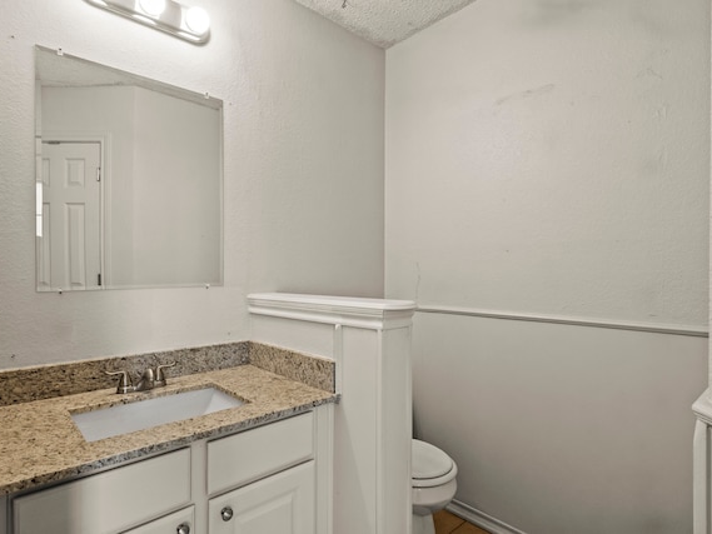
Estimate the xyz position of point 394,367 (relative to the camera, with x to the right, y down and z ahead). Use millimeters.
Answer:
(121, 315, 1280)

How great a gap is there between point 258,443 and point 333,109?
1632 millimetres

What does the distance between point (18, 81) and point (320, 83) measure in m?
1.25

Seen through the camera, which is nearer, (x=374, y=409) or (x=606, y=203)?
(x=374, y=409)

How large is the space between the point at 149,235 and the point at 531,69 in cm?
172

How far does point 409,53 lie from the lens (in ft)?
7.41

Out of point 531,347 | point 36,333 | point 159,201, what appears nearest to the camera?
point 36,333

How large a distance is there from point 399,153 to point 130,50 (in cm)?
138

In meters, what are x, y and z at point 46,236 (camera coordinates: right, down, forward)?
(-0.98, -0.09, 1.26)

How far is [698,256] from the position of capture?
55.0 inches

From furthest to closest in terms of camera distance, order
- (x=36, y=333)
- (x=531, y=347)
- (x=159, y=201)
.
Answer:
(x=531, y=347), (x=159, y=201), (x=36, y=333)

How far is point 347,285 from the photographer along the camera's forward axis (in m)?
2.17

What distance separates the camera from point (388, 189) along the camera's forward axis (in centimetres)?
236

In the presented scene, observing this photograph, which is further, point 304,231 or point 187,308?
point 304,231

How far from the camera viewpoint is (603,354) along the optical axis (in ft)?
5.26

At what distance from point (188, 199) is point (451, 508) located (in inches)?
75.2

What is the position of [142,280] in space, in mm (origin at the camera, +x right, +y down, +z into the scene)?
(-780, 51, 1452)

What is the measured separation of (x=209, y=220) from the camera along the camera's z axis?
162 cm

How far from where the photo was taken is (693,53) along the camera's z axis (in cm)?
140

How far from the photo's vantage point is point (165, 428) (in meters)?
1.05

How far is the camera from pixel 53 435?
991 millimetres

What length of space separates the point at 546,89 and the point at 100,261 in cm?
187

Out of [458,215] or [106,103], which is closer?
[106,103]
